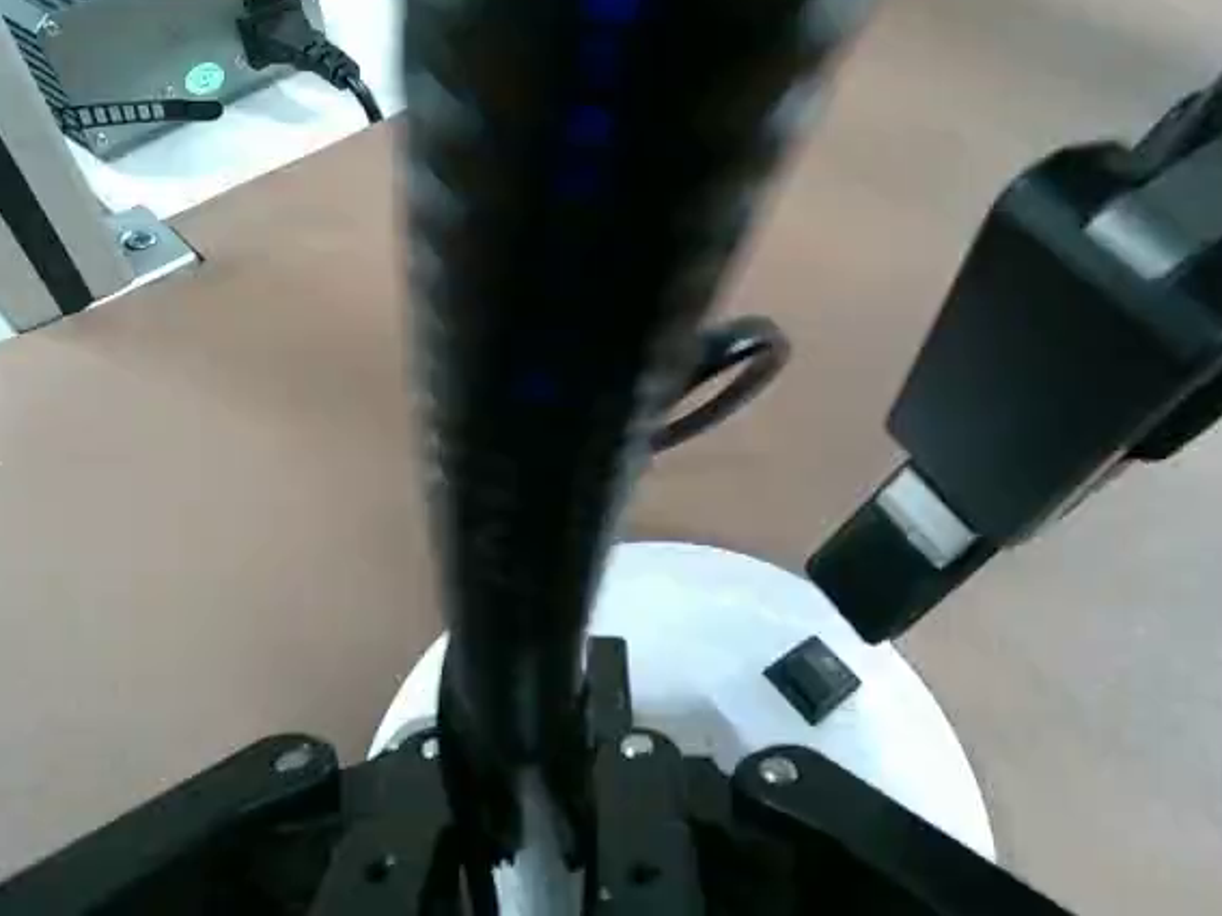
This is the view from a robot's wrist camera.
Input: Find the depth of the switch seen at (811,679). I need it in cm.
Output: 19.9 centimeters
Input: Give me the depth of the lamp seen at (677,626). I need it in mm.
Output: 208 millimeters
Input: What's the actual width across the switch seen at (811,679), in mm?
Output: 16 millimeters
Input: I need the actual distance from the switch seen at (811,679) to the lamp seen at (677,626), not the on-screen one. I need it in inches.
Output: 1.3 inches
